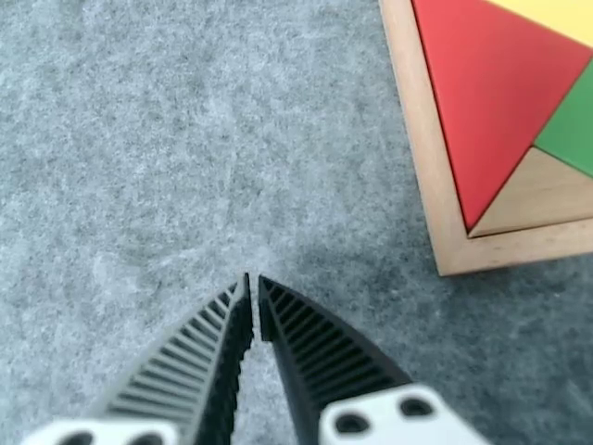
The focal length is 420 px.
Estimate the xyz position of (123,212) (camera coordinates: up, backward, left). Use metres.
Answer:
(0.005, -0.166, 0.068)

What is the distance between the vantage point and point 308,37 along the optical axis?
159 millimetres

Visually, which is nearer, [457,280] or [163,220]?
[457,280]

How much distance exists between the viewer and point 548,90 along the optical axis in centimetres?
12.5

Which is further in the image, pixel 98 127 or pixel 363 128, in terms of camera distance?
pixel 98 127

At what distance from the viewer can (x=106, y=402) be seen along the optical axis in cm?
8.1

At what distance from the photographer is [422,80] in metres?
0.138

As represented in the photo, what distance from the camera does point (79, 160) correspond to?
0.579 ft

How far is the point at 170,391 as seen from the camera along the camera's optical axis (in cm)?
8.4

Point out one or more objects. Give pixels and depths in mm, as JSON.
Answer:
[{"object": "grey worktop", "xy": [139, 139], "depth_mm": 171}]

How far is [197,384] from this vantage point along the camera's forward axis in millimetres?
86

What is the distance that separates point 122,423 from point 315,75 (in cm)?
12.8

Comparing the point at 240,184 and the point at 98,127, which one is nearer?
the point at 240,184

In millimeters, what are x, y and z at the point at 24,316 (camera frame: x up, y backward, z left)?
(-37, -170, 110)

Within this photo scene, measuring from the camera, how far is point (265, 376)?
0.141 metres

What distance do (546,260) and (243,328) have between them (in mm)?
92

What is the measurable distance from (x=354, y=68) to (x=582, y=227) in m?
0.089

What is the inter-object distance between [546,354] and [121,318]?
14.3cm
